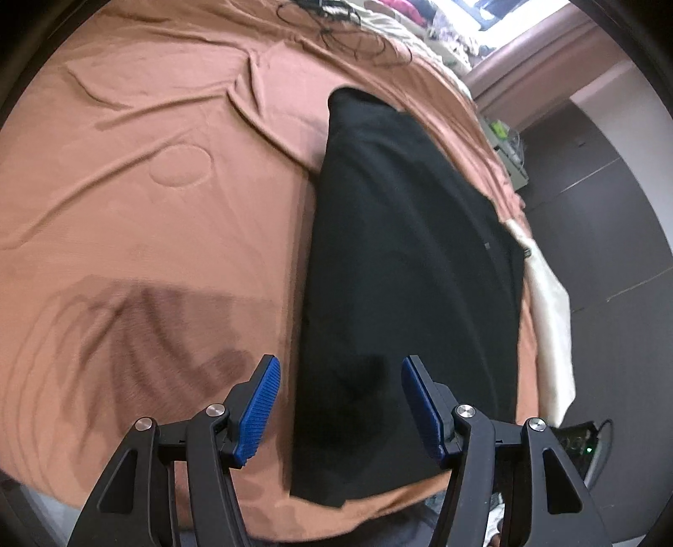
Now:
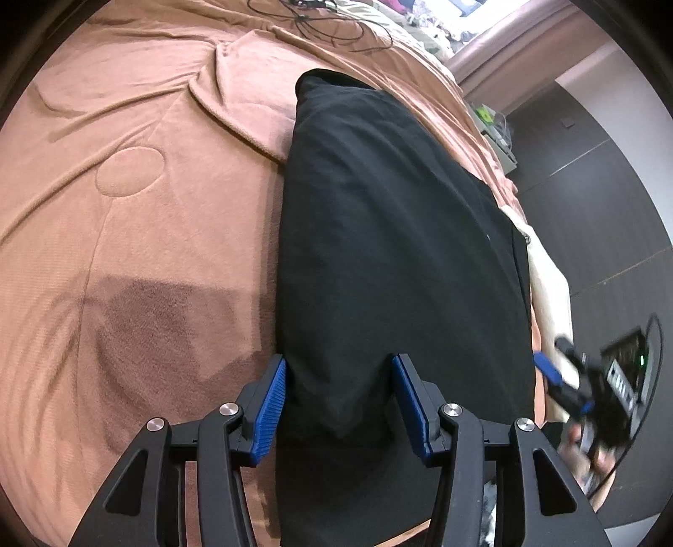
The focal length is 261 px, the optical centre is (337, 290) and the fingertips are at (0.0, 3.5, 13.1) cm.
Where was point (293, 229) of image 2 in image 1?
[323, 232]
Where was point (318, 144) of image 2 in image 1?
[347, 156]
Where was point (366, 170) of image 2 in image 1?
[387, 181]
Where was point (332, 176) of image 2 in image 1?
[357, 185]
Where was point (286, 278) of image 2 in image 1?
[314, 276]
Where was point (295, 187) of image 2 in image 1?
[329, 194]
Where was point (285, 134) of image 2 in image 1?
[315, 145]
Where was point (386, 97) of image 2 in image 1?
[406, 117]
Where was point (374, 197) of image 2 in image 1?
[392, 205]
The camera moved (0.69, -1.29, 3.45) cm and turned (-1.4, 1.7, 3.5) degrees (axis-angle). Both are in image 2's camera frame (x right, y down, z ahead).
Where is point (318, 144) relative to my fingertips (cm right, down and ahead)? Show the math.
Match in image 1: (347, 156)
Lens distortion: too large to triangulate
Estimated depth: about 12.9 cm
Right of the camera: about -1.1 cm
Down from the camera: about -8.2 cm
Offset = (right, down, depth) - fingertips = (-1.1, -8.2, 12.9) - (0.0, 3.5, 13.1) = (-1.1, -11.7, -0.2) cm
Between the fingers? no
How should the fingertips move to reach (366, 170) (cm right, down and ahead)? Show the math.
Match in image 1: (387, 181)
Lens distortion: small
Without the rotation = (387, 181) rotated by (1.4, -1.7, -3.5) degrees = (373, 171)
Parallax in x = 373 - 366 = 7 px, too small to triangulate
Estimated depth: about 12.7 cm
Right of the camera: about 1.5 cm
Down from the camera: about -6.3 cm
Offset = (right, down, depth) - fingertips = (1.5, -6.3, 12.7) - (0.0, 3.5, 13.1) = (1.5, -9.8, -0.4) cm
Between the fingers? no
